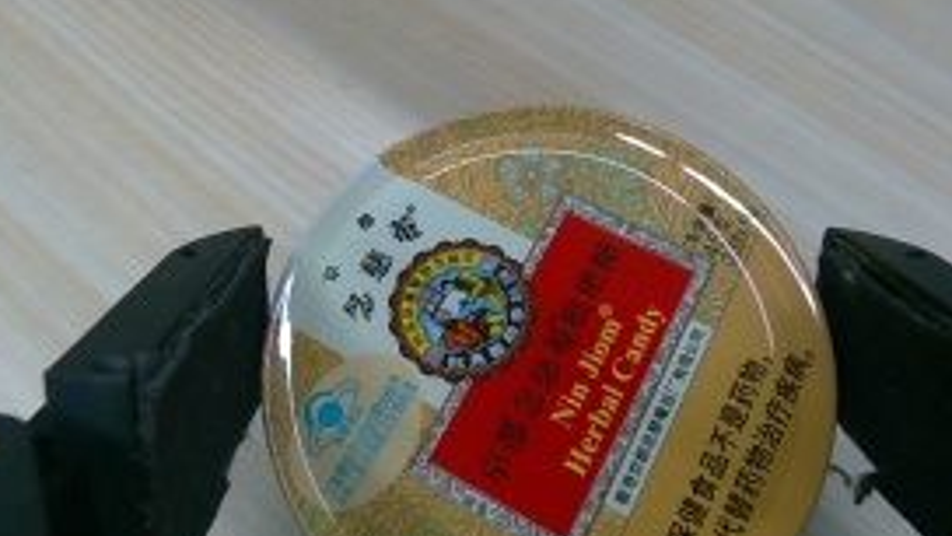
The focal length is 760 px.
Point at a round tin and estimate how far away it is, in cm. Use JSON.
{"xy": [551, 355], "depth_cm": 8.0}
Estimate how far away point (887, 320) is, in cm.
7.5
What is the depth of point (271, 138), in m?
0.137
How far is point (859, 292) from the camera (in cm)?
7.8
